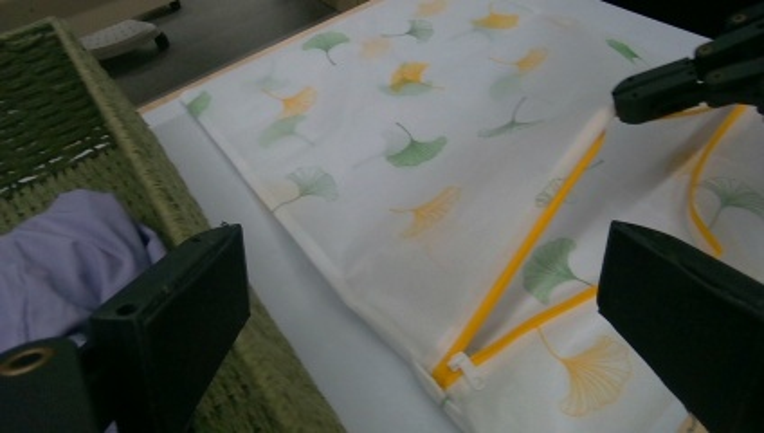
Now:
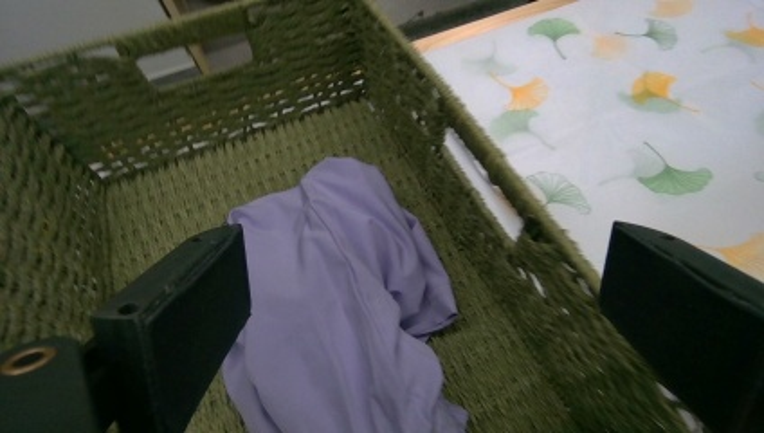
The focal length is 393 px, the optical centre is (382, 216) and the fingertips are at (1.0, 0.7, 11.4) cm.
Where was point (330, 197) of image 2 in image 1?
[50, 228]
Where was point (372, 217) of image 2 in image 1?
[84, 239]
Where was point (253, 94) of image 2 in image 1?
[3, 150]
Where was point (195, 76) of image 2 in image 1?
out of view
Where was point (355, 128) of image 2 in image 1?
[128, 165]
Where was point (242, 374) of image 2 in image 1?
out of view
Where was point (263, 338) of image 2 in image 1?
out of view
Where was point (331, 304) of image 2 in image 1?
[8, 326]
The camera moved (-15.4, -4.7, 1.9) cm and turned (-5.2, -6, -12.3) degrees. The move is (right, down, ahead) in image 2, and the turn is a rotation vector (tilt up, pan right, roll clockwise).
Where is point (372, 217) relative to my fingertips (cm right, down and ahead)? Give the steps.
Same point in image 1: (84, 239)
Lens distortion: small
With the camera's turn undone = (84, 239) rotated by (5.2, 6, 12.3) degrees = (148, 147)
Disparity in x = 148 − 372 = -224 px
Pixels from centre = 148 − 382 = -234 px
Depth = (focal length × move right − pixels from centre × move ahead) / disparity = (393 × (-15.4) − (-234) × 1.9) / (-224) = (-6052.2 − (-444.6)) / (-224) = -5607.6 / (-224) = 25.0 cm
Right of the camera = (x − centre x) × depth / focal length = (372 − 382) × 25.0 / 393 = -0.6 cm
Down from the camera = (y − centre y) × depth / focal length = (217 − 216) × 25.0 / 393 = 0.1 cm
From the fingertips = (right, down, depth) − fingertips = (-0.6, 0.1, 25.0) − (1.0, 0.7, 11.4) = (-1.6, -0.6, 13.6) cm
Would the fingertips close on that exact spot? no
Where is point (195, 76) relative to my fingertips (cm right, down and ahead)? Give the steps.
Same point in image 1: out of view, so can't triangulate
Depth ≈ 30.1 cm
Right of the camera ≈ -14.5 cm
Down from the camera ≈ -10.8 cm
From the fingertips = (right, down, depth) − fingertips = (-14.5, -10.8, 30.1) − (1.0, 0.7, 11.4) = (-15.5, -11.5, 18.7) cm
Would the fingertips close on that exact spot? no
